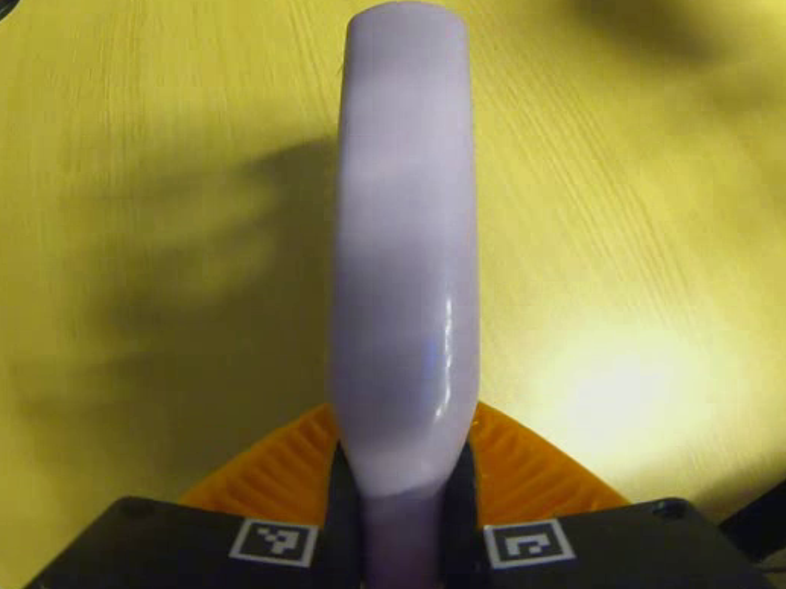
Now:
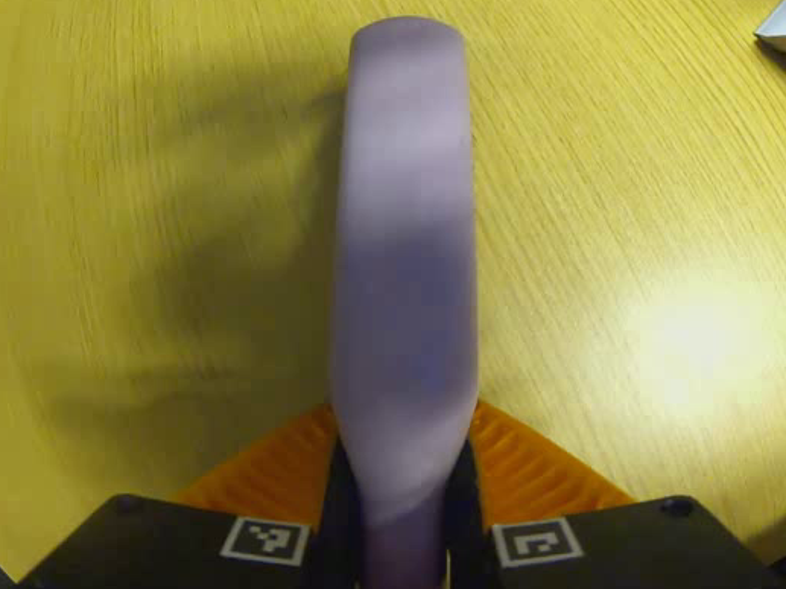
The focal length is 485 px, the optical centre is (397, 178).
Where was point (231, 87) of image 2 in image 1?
[210, 133]
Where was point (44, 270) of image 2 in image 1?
[40, 270]
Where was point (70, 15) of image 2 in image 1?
[69, 48]
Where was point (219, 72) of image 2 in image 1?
[200, 119]
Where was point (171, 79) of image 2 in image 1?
[159, 121]
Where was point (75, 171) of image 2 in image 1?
[72, 189]
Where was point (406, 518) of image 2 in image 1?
on the gripper
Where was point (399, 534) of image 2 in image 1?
on the gripper
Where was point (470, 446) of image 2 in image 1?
on the gripper
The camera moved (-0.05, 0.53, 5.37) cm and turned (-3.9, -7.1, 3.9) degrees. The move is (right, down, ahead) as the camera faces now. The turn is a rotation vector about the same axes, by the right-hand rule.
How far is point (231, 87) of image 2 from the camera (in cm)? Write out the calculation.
In image 1: (210, 133)
Lens distortion: too large to triangulate
Depth by eye ≈ 18.4 cm
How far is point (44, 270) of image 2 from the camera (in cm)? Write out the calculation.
In image 1: (40, 270)
Lens distortion: too large to triangulate
Depth by eye ≈ 17.0 cm
